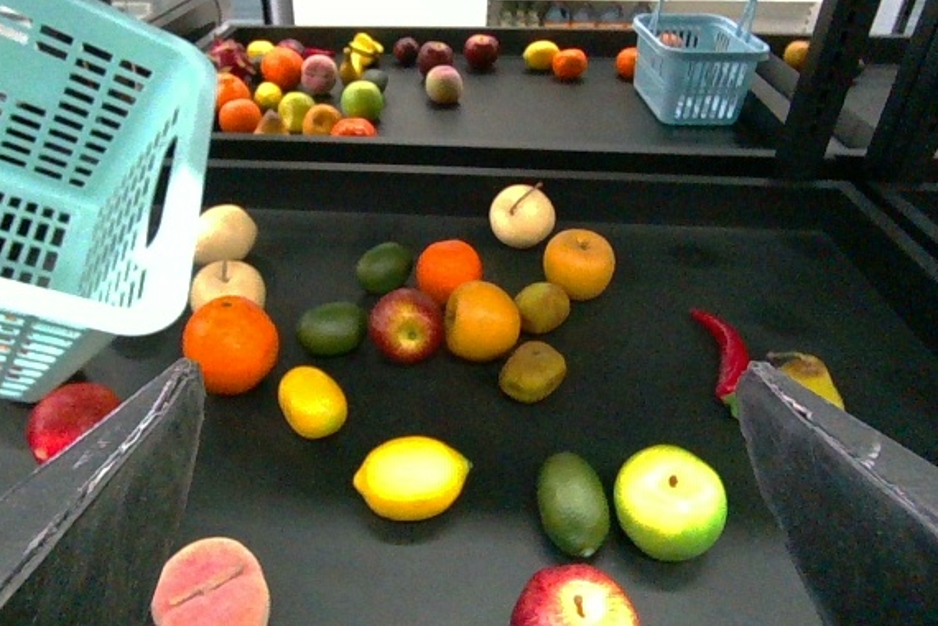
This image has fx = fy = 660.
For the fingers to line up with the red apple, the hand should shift 0.10 m to the right.
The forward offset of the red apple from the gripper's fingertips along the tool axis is 0.18 m.
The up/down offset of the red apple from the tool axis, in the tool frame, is 0.35 m down.
